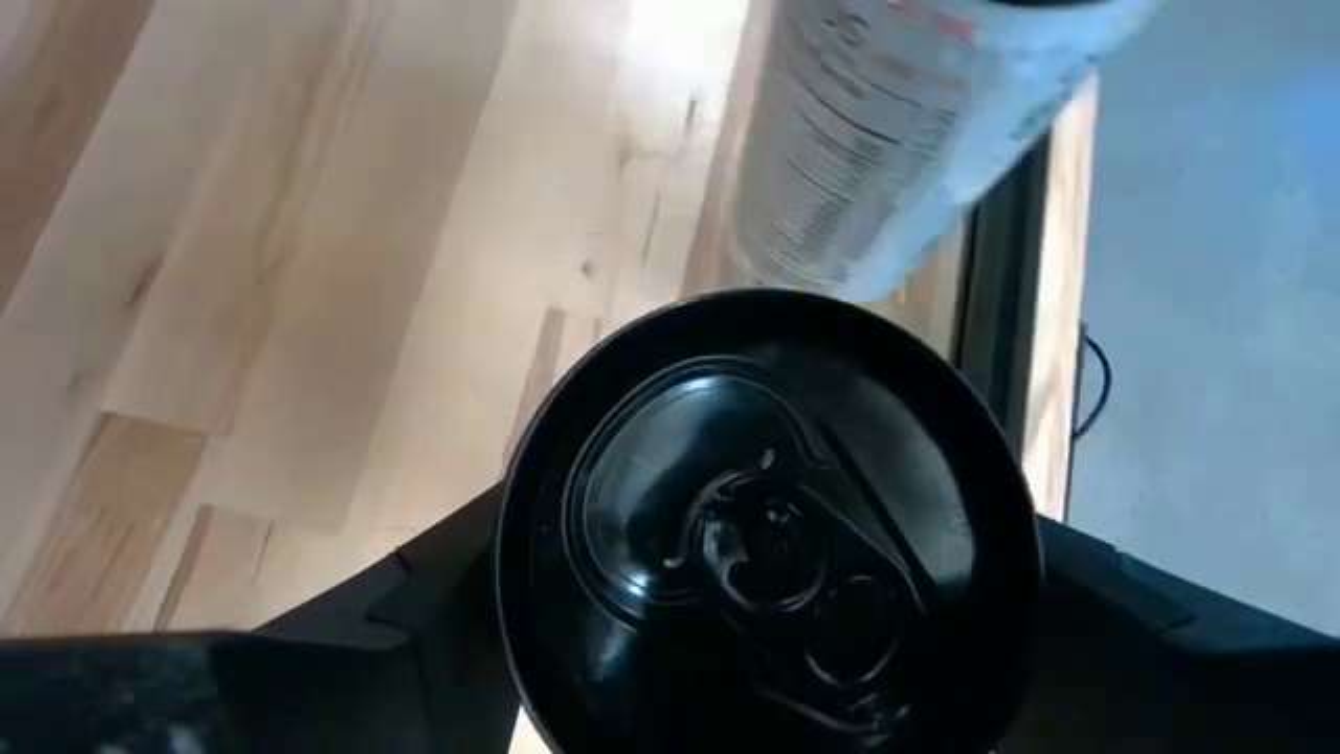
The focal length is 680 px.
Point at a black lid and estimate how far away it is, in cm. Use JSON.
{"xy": [769, 568], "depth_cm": 6.6}
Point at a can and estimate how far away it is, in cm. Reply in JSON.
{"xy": [913, 86], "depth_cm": 10.1}
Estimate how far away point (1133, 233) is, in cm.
119.9
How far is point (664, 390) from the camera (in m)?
0.072
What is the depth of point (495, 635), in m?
0.075
